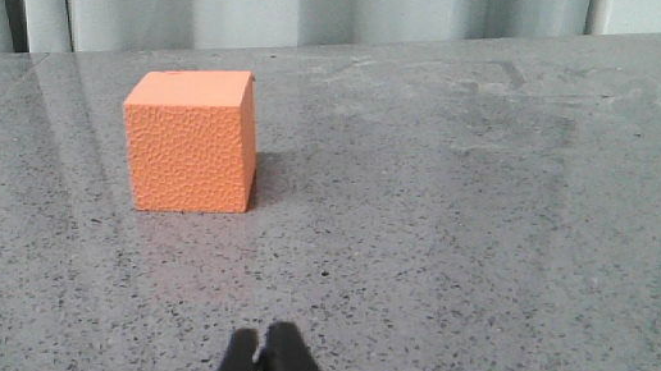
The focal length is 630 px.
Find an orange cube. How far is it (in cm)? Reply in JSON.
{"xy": [190, 141], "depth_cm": 31.4}
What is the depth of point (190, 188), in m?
0.327
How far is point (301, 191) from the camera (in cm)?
35.2
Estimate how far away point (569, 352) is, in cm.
23.1
